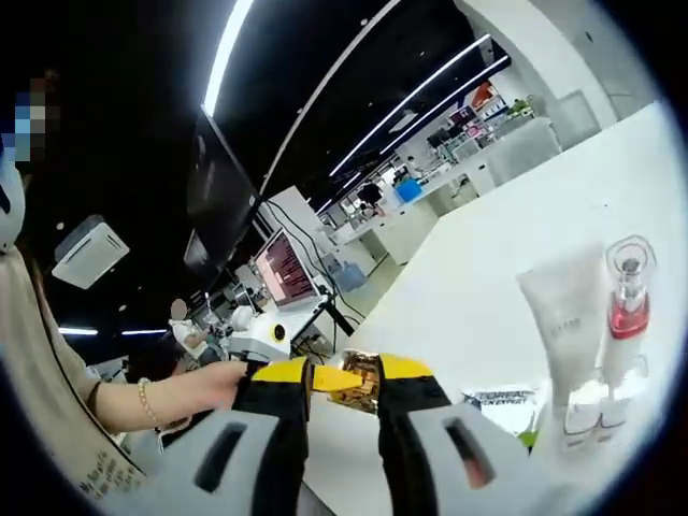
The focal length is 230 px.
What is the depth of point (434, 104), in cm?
416.9
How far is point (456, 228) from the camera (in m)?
0.797
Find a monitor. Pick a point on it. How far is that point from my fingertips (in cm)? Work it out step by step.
Where the fingertips would meet: at (360, 349), depth ≈ 12.8 cm
Monitor: at (287, 280), depth ≈ 71.8 cm
Ahead = object depth − fingertip depth = 71.8 − 12.8 = 59.0 cm
Right of the fingertips ≈ -18.8 cm
Down from the fingertips ≈ 1.9 cm
Distance = √(ahead² + right² + down²) = √(59.0² + (-18.8)² + 1.9²) = 62.0 cm
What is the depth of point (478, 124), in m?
3.242
